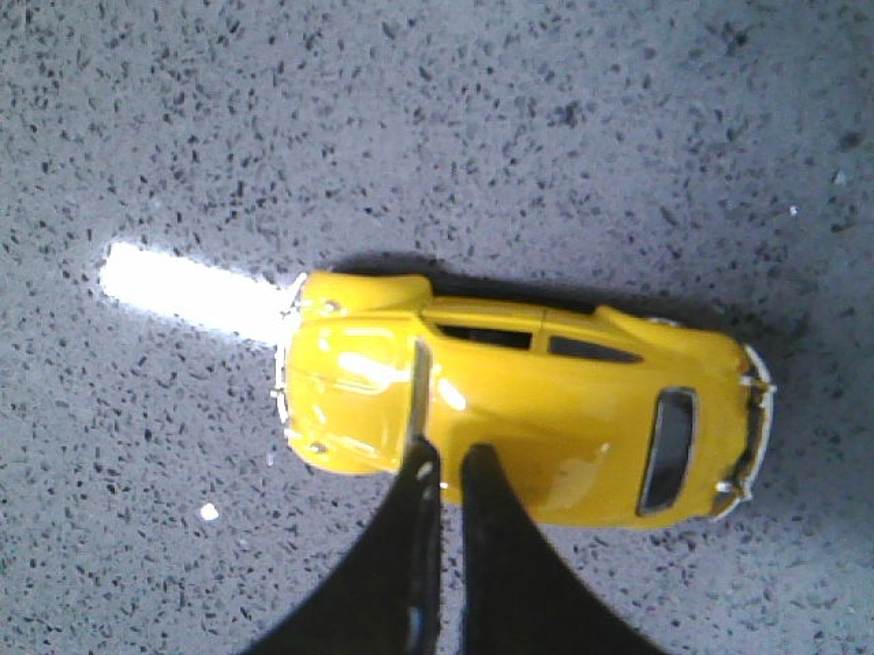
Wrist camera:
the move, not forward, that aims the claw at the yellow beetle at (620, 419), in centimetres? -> 3.4 cm right / 0.6 cm up
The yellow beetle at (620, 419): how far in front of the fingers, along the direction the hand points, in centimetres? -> About 1.5 cm
